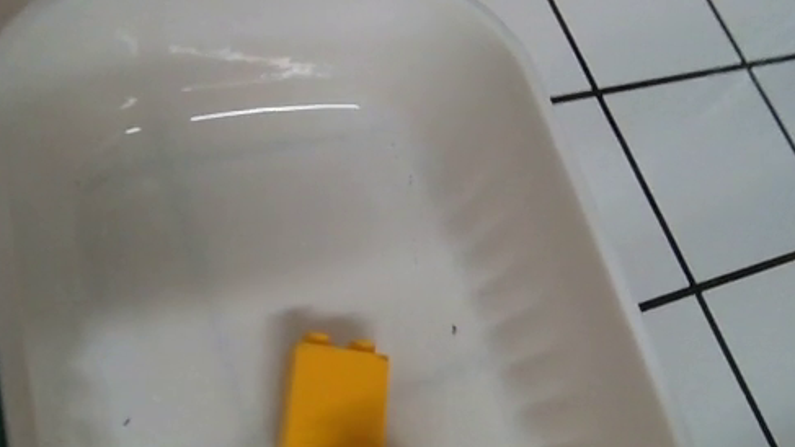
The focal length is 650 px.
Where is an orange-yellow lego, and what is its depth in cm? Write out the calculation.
Location: (338, 384)
Opposite edges: (288, 398), (385, 412)
Apparent span = √((385 − 288)² + (412 − 398)²) = 98 px
Actual span ≈ 3.1 cm
Depth = focal length × actual span ÷ apparent span = 650 × 3.1 ÷ 98 = 20.6 cm
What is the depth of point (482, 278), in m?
0.24
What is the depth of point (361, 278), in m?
0.24
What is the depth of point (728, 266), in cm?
28.4
